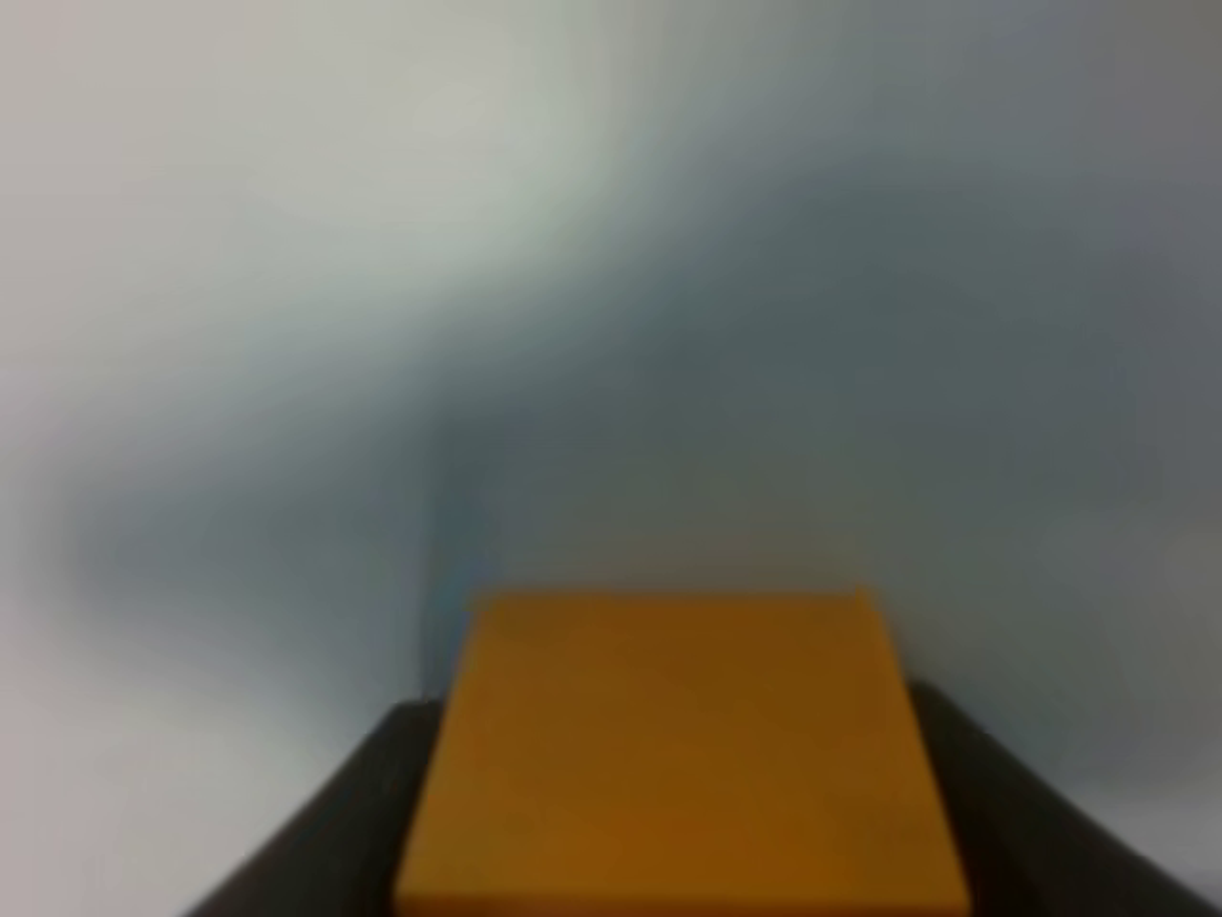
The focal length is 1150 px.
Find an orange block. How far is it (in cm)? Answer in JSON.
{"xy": [701, 755], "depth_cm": 9.6}
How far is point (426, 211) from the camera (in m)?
0.104
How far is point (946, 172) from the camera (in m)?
0.098
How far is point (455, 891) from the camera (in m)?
0.086
